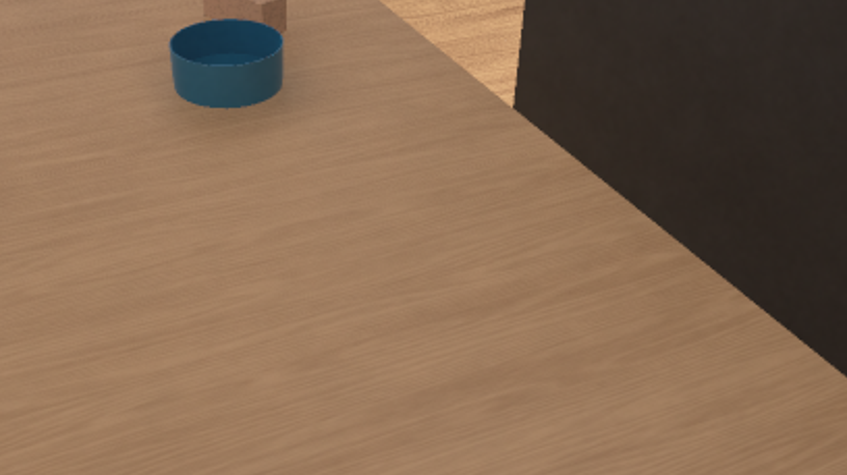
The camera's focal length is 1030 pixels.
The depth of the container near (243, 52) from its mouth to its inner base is 2.6 cm.
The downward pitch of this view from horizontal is 35 deg.
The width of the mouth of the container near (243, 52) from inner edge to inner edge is 7.4 cm.
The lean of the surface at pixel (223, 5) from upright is 0 deg.
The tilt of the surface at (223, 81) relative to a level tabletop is 89 deg.
